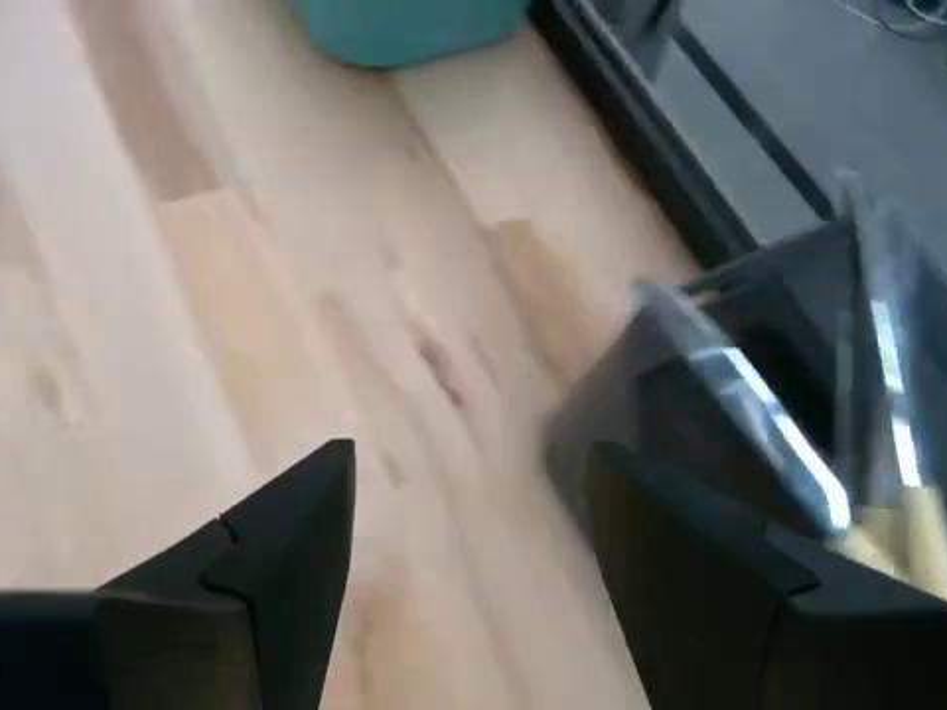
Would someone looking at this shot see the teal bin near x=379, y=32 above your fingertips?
yes

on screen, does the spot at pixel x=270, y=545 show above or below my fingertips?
below

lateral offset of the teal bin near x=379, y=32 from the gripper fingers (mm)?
left 27

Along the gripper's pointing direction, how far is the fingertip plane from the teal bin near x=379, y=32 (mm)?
226

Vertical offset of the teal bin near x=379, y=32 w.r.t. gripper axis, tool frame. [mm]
up 91

